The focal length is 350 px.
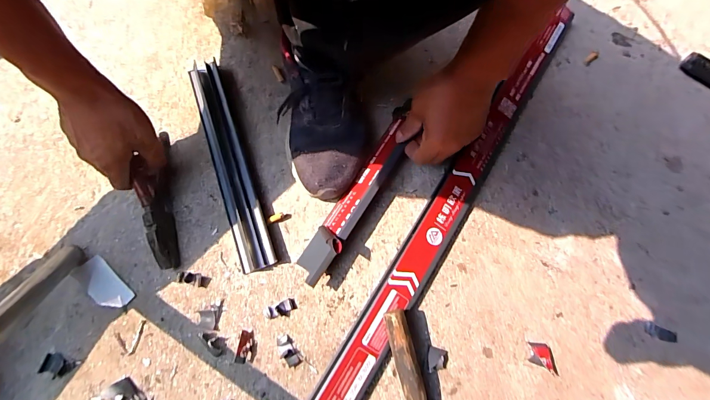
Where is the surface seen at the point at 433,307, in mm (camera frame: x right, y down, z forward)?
(100, 137, 449)

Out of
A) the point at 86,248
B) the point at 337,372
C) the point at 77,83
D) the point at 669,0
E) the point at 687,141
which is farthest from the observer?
the point at 669,0

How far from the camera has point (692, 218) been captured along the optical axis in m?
0.49

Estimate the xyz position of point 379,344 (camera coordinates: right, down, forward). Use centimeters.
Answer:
(2.9, 16.9, 41.4)

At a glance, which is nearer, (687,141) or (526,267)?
(526,267)

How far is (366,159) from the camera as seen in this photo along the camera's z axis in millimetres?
495

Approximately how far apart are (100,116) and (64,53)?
0.200 feet

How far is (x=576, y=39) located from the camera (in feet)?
1.96

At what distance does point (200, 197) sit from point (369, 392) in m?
0.33

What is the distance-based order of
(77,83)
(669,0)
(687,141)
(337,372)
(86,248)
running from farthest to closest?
(669,0)
(687,141)
(86,248)
(337,372)
(77,83)

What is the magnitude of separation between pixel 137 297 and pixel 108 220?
11.3cm

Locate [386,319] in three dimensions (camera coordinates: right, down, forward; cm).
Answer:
(3.7, 14.0, 41.3)

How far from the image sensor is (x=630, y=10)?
2.036 ft

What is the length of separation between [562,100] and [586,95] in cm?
4.1

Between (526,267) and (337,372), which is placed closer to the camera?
(337,372)

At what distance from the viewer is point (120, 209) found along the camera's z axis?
0.47 metres

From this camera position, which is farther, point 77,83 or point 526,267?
point 526,267

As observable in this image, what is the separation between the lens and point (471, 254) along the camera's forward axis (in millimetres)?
473

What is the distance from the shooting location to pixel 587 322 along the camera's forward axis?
448mm

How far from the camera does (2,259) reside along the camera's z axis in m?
0.44

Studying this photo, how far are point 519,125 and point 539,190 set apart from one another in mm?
107

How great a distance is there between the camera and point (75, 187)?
0.48 metres

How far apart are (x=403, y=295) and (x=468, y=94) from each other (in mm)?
246
